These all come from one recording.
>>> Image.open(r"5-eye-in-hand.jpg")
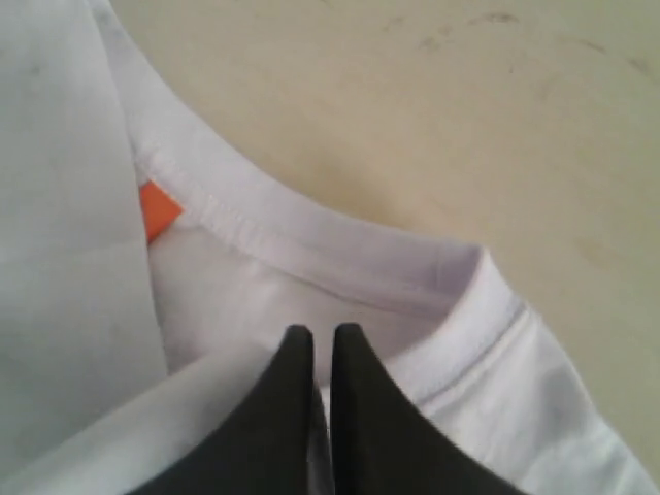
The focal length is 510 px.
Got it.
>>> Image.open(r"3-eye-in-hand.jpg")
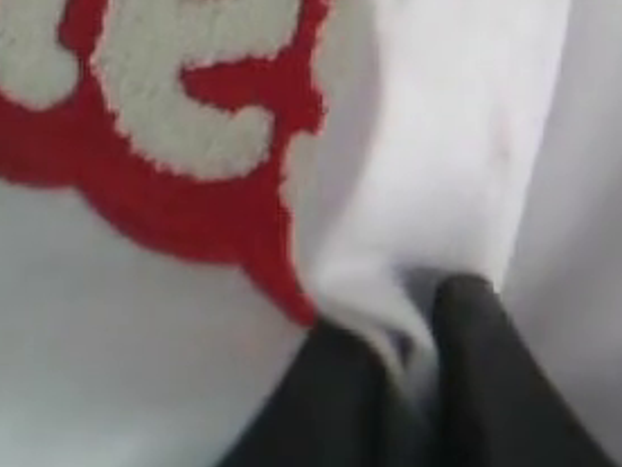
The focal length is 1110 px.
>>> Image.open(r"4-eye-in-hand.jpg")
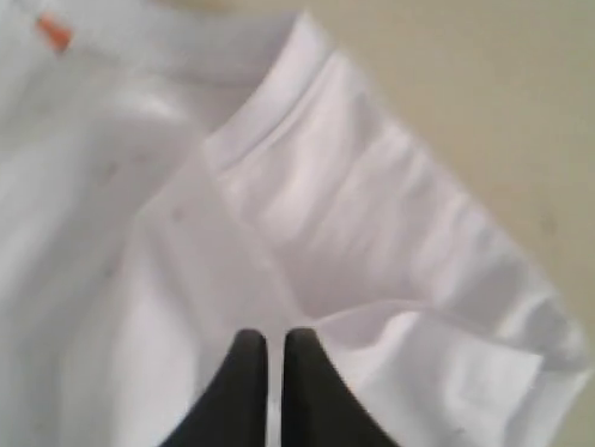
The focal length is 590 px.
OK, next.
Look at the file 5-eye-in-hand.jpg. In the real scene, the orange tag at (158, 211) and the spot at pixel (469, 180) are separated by 102 mm, point to point.
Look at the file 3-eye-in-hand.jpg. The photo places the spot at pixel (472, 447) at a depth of 87 mm.
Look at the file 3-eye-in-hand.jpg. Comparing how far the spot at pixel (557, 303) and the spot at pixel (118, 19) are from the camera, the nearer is the spot at pixel (557, 303).
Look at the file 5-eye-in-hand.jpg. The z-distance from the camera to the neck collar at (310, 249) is 161 mm.
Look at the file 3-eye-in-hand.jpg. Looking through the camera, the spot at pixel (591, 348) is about 152 mm away.
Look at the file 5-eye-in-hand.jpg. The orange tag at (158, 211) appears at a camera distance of 165 mm.
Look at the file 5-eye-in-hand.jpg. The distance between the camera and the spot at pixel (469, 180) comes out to 166 mm.
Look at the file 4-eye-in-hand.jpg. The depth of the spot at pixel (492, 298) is 227 mm.
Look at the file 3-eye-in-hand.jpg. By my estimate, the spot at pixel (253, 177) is 171 mm from the camera.
